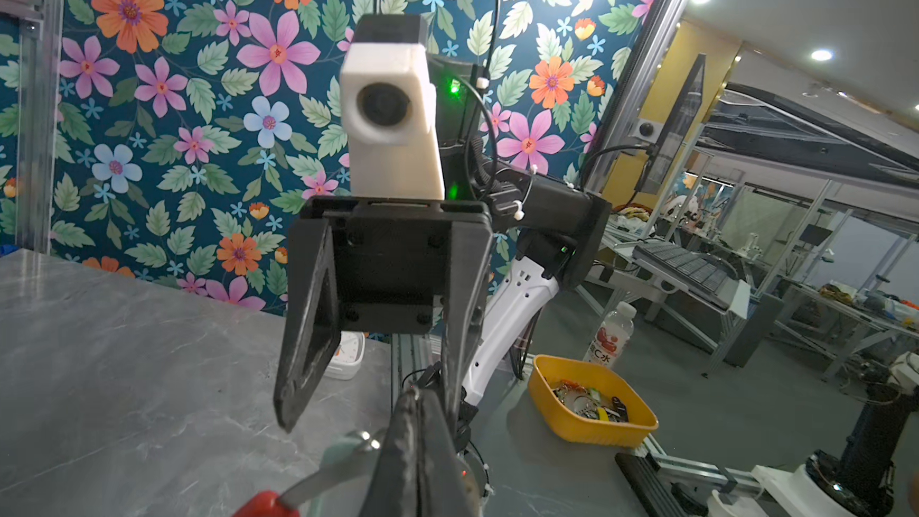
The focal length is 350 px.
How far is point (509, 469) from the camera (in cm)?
57.2
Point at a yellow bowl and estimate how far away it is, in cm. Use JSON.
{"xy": [579, 430], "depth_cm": 65.1}
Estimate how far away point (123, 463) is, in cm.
40.4
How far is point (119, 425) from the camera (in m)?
0.44
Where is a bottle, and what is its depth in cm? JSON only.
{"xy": [610, 340], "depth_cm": 85.9}
